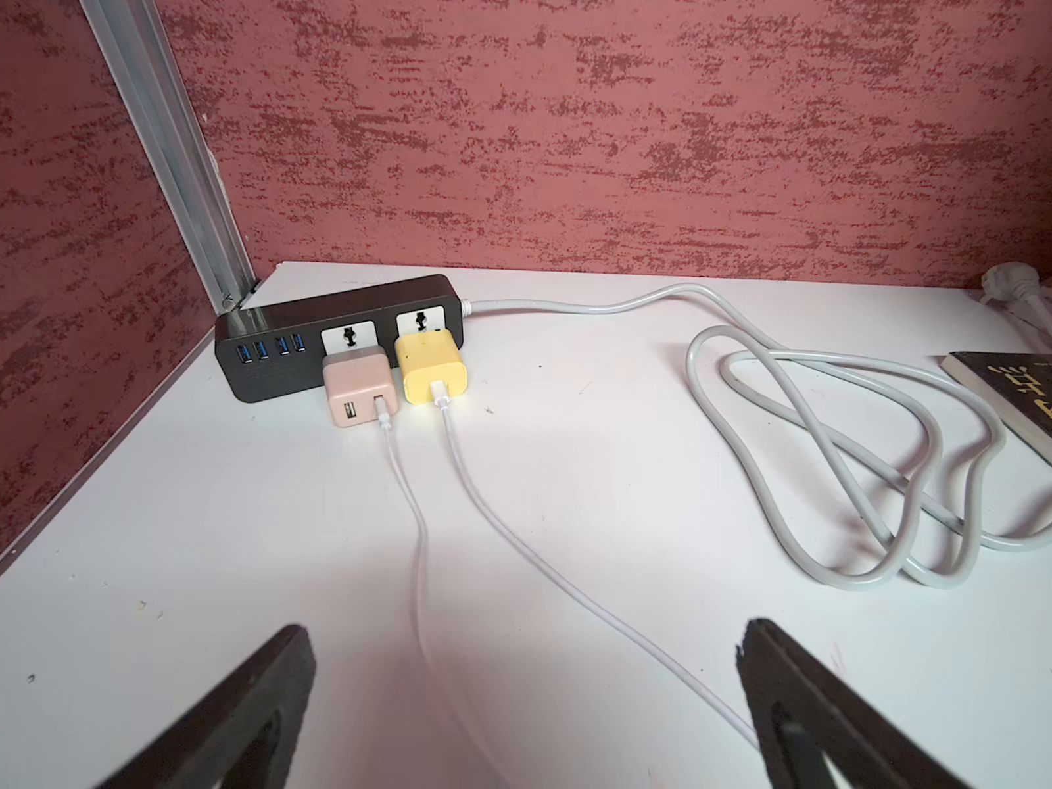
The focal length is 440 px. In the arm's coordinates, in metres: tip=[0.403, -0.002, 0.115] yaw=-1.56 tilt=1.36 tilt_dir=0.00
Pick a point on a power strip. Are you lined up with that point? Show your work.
Power strip: pixel (275, 340)
Spot straight below the gripper: (513, 779)
Gap right in the image ≈ -0.157 m
Gap up in the image ≈ 0.195 m
Image right, in the arm's axes = (cos(yaw), sin(yaw)) = (cos(-1.56), sin(-1.56)) = (0.011, -1.000)
Image up, in the arm's axes = (-sin(yaw), cos(yaw)) = (1.000, 0.011)
Move = gap right * image right + gap up * image up = -0.157 * (0.011, -1.000) + 0.195 * (1.000, 0.011) = (0.193, 0.159) m
Target = tip + move = (0.403, -0.002) + (0.193, 0.159) = (0.596, 0.157) m
Distance to move = sqrt(0.193^2 + 0.159^2) = 0.250 m
Lined up (within 0.02 m)? 0.250 >= 0.02, so no
